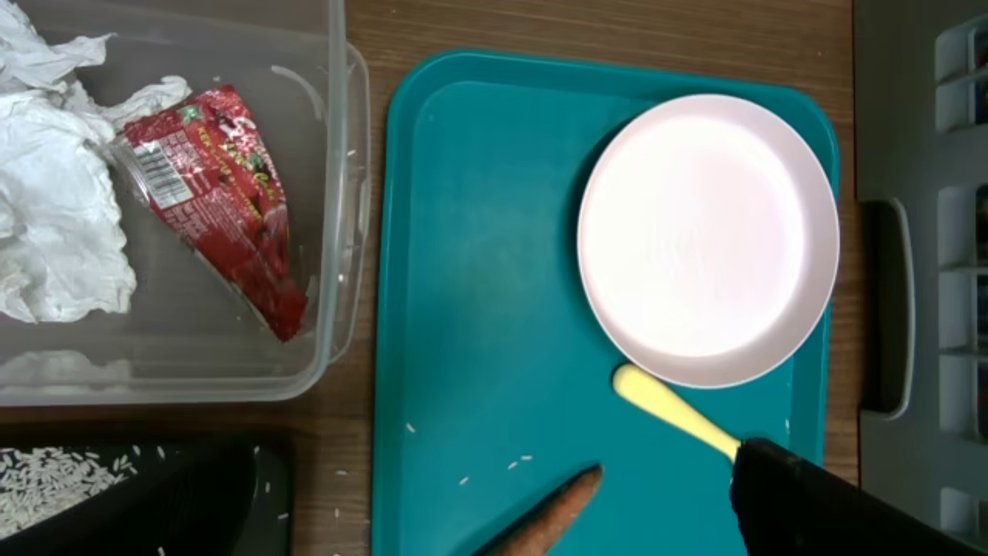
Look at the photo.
Q: If this image were mirrored left-to-right, would the red wrapper near [193, 155] then be to the left or right of the yellow spoon near [639, 386]?
A: right
Q: Of the two ends of the x-interval covering the red wrapper near [193, 155] and the yellow spoon near [639, 386], which, left or right, is set by the yellow spoon near [639, 386]?
A: right
